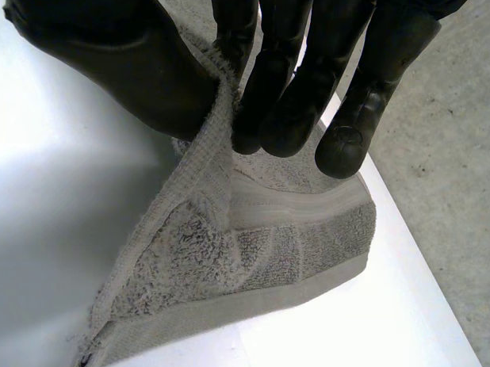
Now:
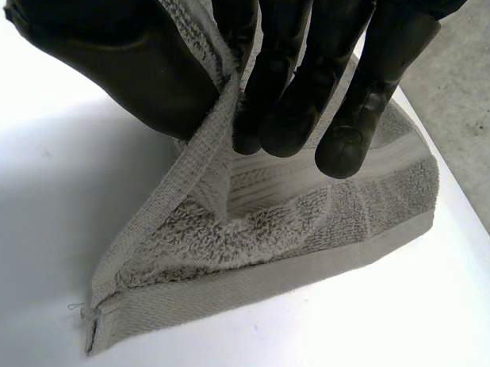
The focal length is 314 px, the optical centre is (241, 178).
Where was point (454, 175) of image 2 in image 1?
[401, 212]
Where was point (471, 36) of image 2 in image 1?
[415, 87]
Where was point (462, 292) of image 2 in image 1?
[393, 329]
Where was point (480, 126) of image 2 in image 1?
[423, 169]
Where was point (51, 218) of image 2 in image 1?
out of view
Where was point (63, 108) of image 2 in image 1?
[2, 171]
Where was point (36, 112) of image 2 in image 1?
out of view
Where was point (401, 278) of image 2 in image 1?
[331, 319]
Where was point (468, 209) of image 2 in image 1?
[412, 245]
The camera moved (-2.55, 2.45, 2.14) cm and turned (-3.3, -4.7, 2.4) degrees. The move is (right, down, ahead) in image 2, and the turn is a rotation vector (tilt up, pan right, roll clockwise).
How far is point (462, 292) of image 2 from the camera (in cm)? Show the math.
Match in image 1: (393, 329)
Lens distortion: small
Without the rotation = (393, 329) rotated by (3.3, 4.7, -2.4) degrees = (428, 306)
Disparity in x = 428 − 462 = -34 px
Pixels from centre = 428 − 241 = 187 px
Depth = (focal length × move right − pixels from centre × move ahead) / disparity = (314 × (-2.55) − 187 × 2.14) / (-34) = (-800.7 − 400.18) / (-34) = -1200.88 / (-34) = 35.3 cm
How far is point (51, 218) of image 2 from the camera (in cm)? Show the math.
Match in image 1: out of view, so can't triangulate
Depth ≈ 12.0 cm
